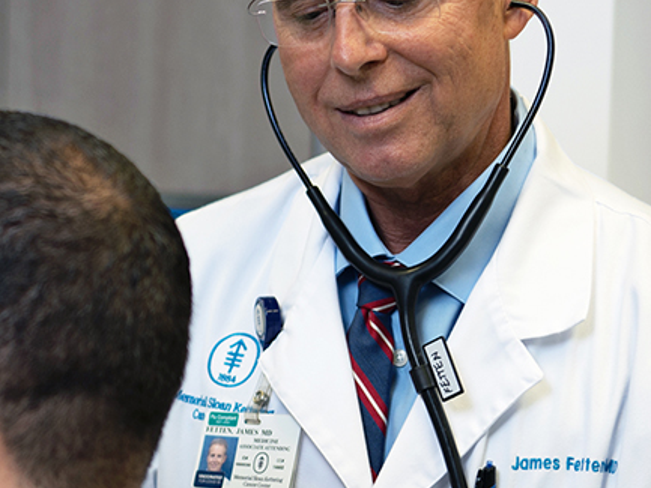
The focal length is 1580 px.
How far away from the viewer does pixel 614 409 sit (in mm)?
1293

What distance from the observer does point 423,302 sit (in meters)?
1.38

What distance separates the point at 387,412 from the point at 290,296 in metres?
0.14

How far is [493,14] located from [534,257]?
0.68 feet

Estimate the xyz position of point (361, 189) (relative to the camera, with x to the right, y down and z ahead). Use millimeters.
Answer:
(31, -47, 1401)

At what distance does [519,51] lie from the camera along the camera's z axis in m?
1.82

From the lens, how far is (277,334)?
141 centimetres

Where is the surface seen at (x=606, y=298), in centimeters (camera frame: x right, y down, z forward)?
(24, 5, 135)

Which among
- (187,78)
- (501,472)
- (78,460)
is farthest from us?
(187,78)

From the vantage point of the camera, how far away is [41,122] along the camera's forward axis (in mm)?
912

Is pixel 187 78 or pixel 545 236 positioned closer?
pixel 545 236

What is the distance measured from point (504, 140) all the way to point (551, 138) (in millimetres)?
48

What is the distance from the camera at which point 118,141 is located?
2.74 metres

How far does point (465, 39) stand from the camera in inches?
50.4

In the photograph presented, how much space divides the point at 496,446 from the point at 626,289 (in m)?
0.18

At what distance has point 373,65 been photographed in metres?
1.27

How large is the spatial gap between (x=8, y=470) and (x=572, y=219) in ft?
2.22

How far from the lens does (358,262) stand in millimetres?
1311

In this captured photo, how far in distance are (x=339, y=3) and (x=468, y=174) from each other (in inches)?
8.0

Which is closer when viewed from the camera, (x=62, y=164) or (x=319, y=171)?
(x=62, y=164)

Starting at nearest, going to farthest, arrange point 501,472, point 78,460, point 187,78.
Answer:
point 78,460
point 501,472
point 187,78

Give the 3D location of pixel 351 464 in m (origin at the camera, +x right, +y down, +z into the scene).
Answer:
(0.02, 0.18, 1.31)
